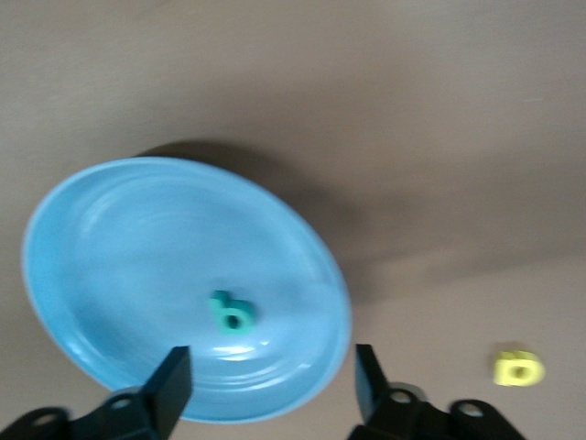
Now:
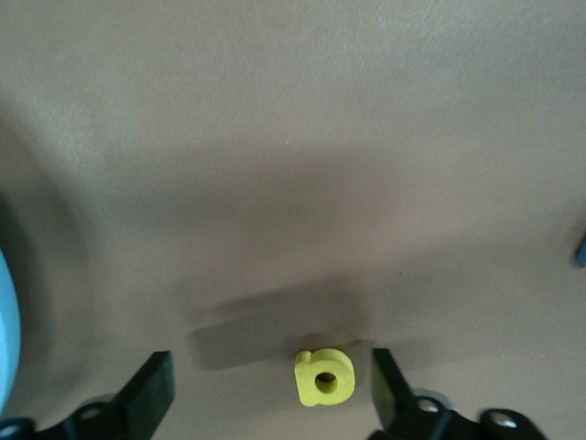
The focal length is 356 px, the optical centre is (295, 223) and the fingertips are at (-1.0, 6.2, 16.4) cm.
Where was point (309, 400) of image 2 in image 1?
[505, 382]
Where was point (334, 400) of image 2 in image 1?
[526, 383]
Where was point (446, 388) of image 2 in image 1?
out of view
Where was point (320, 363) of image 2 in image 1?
[517, 360]
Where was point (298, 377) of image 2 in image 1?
[497, 367]
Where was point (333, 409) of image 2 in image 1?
[524, 388]
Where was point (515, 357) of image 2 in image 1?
out of view
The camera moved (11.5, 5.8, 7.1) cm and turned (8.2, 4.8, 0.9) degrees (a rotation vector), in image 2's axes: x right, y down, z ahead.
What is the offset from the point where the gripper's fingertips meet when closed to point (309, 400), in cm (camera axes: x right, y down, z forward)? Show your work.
Same point in image 1: (505, 382)
Lens distortion: small
Corrected for the turn = (505, 382) rotated by (-8.2, -4.8, -0.9) degrees = (484, 435)
Shift in x = 484 - 309 = 175 px
Pixels from centre = 484 - 295 = 189 px
Depth = (focal length · move right - pixels from centre · move ahead) / shift = (356 · 11.5 - 189 · 7.1) / 175 = (4094 - 1341.9) / 175 = 2752.1 / 175 = 15.7 cm
Right of the camera = (x - centre x) · depth / focal length = (309 - 295) · 15.7 / 356 = 0.6 cm
Down from the camera = (y - centre y) · depth / focal length = (400 - 223) · 15.7 / 356 = 7.8 cm
From the fingertips = (right, down, depth) - fingertips = (0.6, 7.8, 15.7) - (-1.0, 6.2, 16.4) = (1.6, 1.6, -0.7) cm
Between the fingers? maybe
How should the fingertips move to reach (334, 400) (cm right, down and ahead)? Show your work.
Same point in image 1: (526, 383)
Lens distortion: small
Corrected for the turn = (526, 383) rotated by (-8.2, -4.8, -0.9) degrees = (504, 435)
Shift in x = 504 - 334 = 170 px
Pixels from centre = 504 - 295 = 209 px
Depth = (focal length · move right - pixels from centre · move ahead) / shift = (356 · 11.5 - 209 · 7.1) / 170 = (4094 - 1483.9) / 170 = 2610.1 / 170 = 15.4 cm
Right of the camera = (x - centre x) · depth / focal length = (334 - 295) · 15.4 / 356 = 1.7 cm
Down from the camera = (y - centre y) · depth / focal length = (400 - 223) · 15.4 / 356 = 7.7 cm
From the fingertips = (right, down, depth) - fingertips = (1.7, 7.7, 15.4) - (-1.0, 6.2, 16.4) = (2.7, 1.5, -1.0) cm
Between the fingers? maybe
